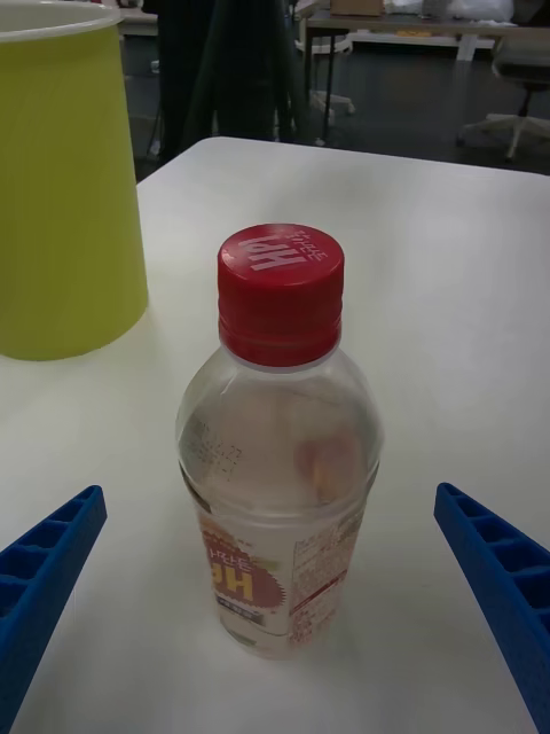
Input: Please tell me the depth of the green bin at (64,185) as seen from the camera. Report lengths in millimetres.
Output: Its depth is about 301 mm.
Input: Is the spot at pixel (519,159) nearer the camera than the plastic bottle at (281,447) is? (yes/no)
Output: no
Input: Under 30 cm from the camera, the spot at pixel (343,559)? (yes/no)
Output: yes
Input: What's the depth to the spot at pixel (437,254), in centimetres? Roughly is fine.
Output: Roughly 53 cm from the viewpoint.
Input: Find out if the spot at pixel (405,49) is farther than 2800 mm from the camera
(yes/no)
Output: yes
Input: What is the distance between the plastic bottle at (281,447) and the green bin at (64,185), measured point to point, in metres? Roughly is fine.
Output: About 0.27 m, straight-line.
